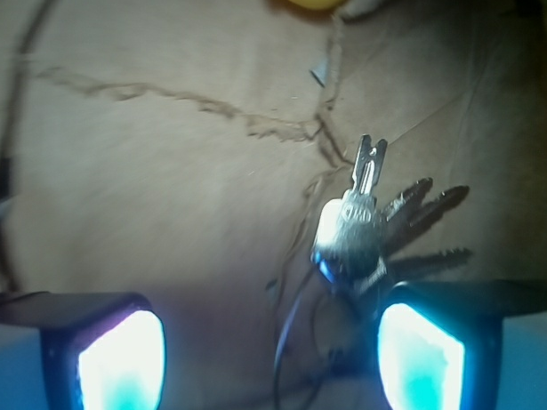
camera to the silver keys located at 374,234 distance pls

10.3 centimetres.

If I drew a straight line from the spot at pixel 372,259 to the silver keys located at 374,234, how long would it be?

0.9 centimetres.

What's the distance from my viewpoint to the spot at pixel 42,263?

9.1 centimetres.

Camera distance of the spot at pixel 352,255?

10.2 centimetres.

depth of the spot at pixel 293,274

10.4 centimetres.

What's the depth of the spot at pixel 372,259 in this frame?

10.3 centimetres.

